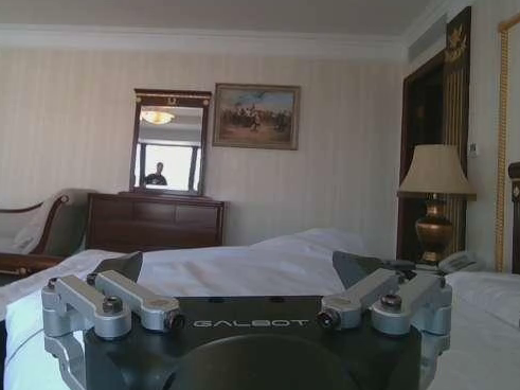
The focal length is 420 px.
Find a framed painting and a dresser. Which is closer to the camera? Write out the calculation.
Framed painting: at (254, 116), depth ≈ 395.2 cm
Dresser: at (127, 222), depth ≈ 350.6 cm
Comparison: 350.6 < 395.2
Closer: dresser
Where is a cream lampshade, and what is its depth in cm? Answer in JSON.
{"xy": [436, 174], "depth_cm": 242.9}
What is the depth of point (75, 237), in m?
3.759
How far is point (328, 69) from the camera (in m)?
3.932
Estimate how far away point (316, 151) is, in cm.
388.8
